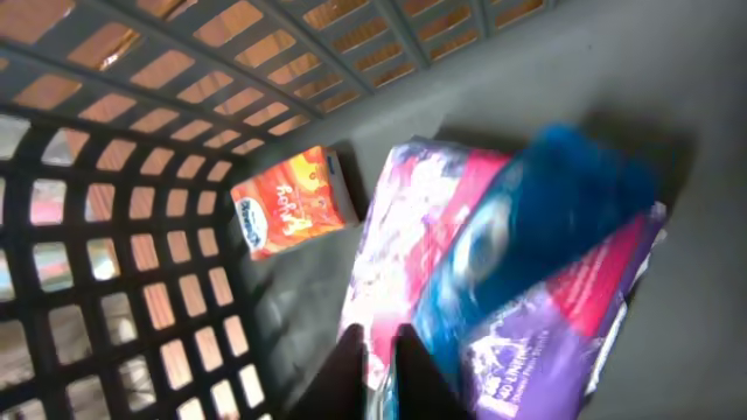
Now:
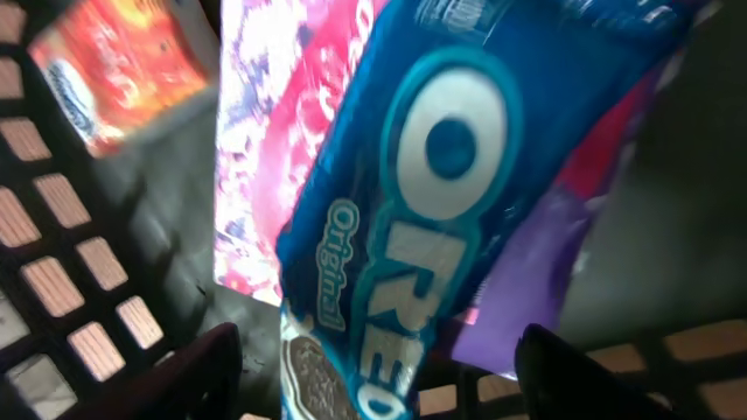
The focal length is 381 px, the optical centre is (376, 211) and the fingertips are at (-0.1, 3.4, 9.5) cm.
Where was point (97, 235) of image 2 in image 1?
[235, 313]
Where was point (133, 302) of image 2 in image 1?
[249, 369]
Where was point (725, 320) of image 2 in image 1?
out of view
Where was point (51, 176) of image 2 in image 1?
[218, 269]
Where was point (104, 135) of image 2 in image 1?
[265, 248]
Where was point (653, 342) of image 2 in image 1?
out of view
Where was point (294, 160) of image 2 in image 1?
[411, 294]
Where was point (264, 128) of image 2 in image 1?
[389, 270]
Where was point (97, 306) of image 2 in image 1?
[229, 367]
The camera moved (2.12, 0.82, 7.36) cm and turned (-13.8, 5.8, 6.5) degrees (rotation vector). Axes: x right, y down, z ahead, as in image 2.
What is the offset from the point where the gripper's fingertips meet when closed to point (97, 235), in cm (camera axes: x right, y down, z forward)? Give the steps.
Match in image 1: (235, 313)
Lens distortion: small
Corrected for the turn = (235, 313) rotated by (13.8, -5.8, -6.5) degrees = (203, 239)
Parallax in x = 203 − 97 = 106 px
Pixels from centre = 203 − 376 = -173 px
Depth = (focal length × move right − pixels from centre × move ahead) ÷ parallax = (381 × 2.12 − (-173) × 7.36) ÷ 106 = (807.72 − (-1273.28)) ÷ 106 = 2081 ÷ 106 = 19.6 cm
Right of the camera ≈ -14.6 cm
Down from the camera ≈ 1.3 cm
Offset = (right, down, depth) − fingertips = (-14.6, 1.3, 19.6) − (-0.1, 3.4, 9.5) = (-14.5, -2.1, 10.1) cm
Between the fingers? no
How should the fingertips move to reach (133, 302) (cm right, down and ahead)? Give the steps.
Match in image 1: (249, 369)
Lens distortion: small
Corrected for the turn = (249, 369) rotated by (13.8, -5.8, -6.5) degrees = (229, 288)
Parallax in x = 229 − 133 = 96 px
Pixels from centre = 229 − 376 = -147 px
Depth = (focal length × move right − pixels from centre × move ahead) ÷ parallax = (381 × 2.12 − (-147) × 7.36) ÷ 96 = (807.72 − (-1081.92)) ÷ 96 = 1889.64 ÷ 96 = 19.7 cm
Right of the camera ≈ -12.7 cm
Down from the camera ≈ 4.8 cm
Offset = (right, down, depth) − fingertips = (-12.7, 4.8, 19.7) − (-0.1, 3.4, 9.5) = (-12.6, 1.4, 10.2) cm
Between the fingers? no
